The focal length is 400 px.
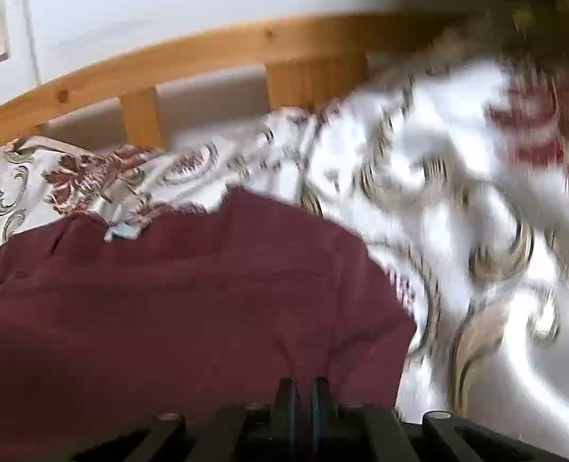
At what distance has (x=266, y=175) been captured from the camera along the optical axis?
326 millimetres

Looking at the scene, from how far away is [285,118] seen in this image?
435 mm

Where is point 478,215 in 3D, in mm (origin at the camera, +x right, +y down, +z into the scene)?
(108, -12, 203)

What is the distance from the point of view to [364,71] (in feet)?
1.45

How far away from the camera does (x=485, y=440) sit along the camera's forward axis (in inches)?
2.68

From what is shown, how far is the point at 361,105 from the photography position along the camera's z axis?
14.00 inches

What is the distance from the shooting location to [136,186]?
0.41 m

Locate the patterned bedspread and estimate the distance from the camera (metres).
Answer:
[537, 255], 0.166 metres

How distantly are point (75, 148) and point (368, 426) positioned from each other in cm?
55.8

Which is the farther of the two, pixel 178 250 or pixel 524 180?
pixel 178 250

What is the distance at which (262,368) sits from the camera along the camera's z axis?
17.7 centimetres

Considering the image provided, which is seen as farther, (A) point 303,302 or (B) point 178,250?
(B) point 178,250

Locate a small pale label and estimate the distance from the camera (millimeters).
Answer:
(122, 232), 298 millimeters

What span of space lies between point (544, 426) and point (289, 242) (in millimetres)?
163

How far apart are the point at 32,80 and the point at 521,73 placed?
0.66 metres

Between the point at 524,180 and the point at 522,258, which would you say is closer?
the point at 522,258

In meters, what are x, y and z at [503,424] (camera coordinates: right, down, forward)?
(0.088, 0.074, 0.125)

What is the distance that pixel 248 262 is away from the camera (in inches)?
8.64

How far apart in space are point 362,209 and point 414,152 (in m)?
0.06
